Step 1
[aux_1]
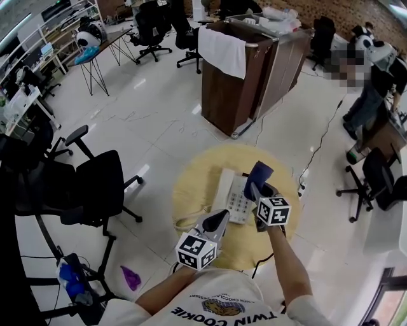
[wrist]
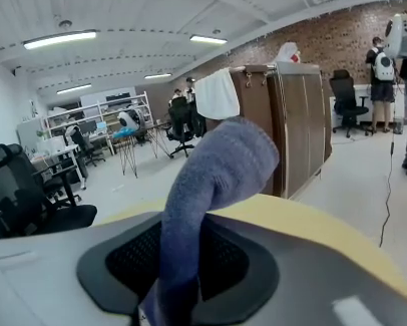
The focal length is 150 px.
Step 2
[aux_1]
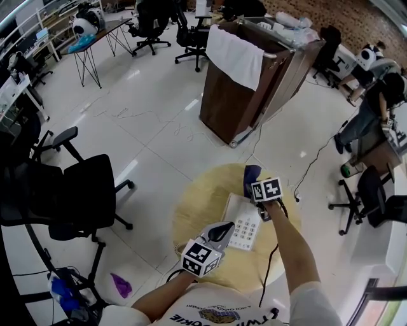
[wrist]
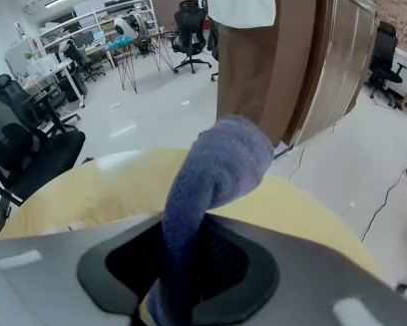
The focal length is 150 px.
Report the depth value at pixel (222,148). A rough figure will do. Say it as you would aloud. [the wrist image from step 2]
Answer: ten centimetres
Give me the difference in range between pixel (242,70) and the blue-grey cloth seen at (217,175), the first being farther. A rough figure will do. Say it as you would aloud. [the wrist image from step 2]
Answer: forty-six centimetres
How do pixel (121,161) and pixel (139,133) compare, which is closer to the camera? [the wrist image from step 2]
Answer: pixel (121,161)
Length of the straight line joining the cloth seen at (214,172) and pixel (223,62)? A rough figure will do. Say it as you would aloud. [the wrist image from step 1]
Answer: five hundred thirty-nine centimetres
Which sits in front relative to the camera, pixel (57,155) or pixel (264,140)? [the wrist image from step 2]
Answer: pixel (264,140)
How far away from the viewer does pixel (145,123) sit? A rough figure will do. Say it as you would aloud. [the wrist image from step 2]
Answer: one hundred fifty centimetres
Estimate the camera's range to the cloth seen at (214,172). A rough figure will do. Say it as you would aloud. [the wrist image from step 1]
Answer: nine centimetres
